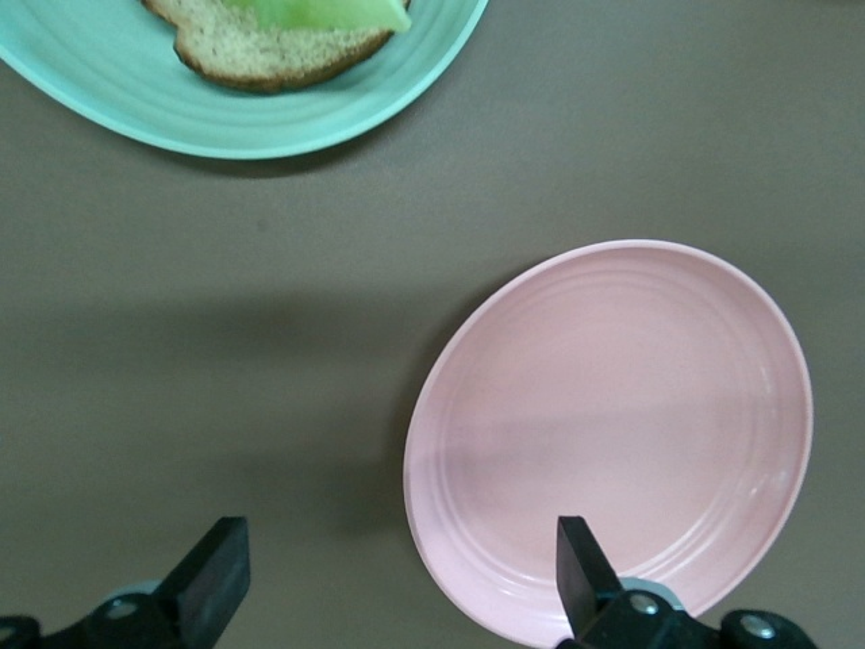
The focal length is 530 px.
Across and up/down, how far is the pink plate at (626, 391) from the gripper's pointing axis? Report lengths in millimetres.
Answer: right: 102 and up: 24
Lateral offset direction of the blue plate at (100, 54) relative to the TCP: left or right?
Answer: left
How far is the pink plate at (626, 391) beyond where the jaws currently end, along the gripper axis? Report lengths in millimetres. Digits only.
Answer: 93
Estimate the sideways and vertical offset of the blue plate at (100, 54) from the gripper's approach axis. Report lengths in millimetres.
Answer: left: 108 and up: 157
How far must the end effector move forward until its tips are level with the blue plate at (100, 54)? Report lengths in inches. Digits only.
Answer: 1.3
